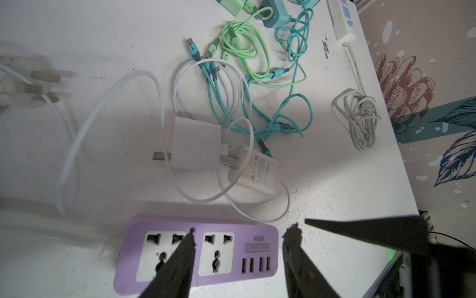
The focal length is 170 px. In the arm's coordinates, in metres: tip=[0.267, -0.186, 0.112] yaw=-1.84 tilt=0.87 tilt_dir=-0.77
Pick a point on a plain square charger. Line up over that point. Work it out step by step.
Plain square charger: at (196, 147)
Where the gripper would land: (195, 223)
Gap right in the picture ~ -0.002 m
Gap up in the picture ~ 0.069 m
Picture right, in the arm's axes = (cos(yaw), sin(yaw)) = (cos(-1.84), sin(-1.84)) = (-0.266, -0.964)
Picture up, in the arm's axes = (-sin(yaw), cos(yaw)) = (0.964, -0.266)
Move = gap right * picture right + gap up * picture up = -0.002 * (-0.266, -0.964) + 0.069 * (0.964, -0.266) = (0.067, -0.016) m
Target = tip + move = (0.267, -0.186) + (0.067, -0.016) = (0.334, -0.202) m
Length of the move = sqrt(0.067**2 + (-0.016)**2) = 0.069 m
Lined up to begin with (within 0.02 m)? 0.069 >= 0.02, so no
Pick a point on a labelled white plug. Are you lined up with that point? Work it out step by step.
Labelled white plug: at (257, 170)
Where the gripper would land: (195, 223)
Gap right in the picture ~ 0.077 m
Gap up in the picture ~ 0.051 m
Picture right, in the arm's axes = (cos(yaw), sin(yaw)) = (cos(-1.84), sin(-1.84)) = (-0.266, -0.964)
Picture up, in the arm's axes = (-sin(yaw), cos(yaw)) = (0.964, -0.266)
Move = gap right * picture right + gap up * picture up = 0.077 * (-0.266, -0.964) + 0.051 * (0.964, -0.266) = (0.029, -0.088) m
Target = tip + move = (0.267, -0.186) + (0.029, -0.088) = (0.296, -0.274) m
Length of the move = sqrt(0.029**2 + (-0.088)**2) = 0.093 m
Lined up (within 0.02 m)? 0.093 >= 0.02, so no
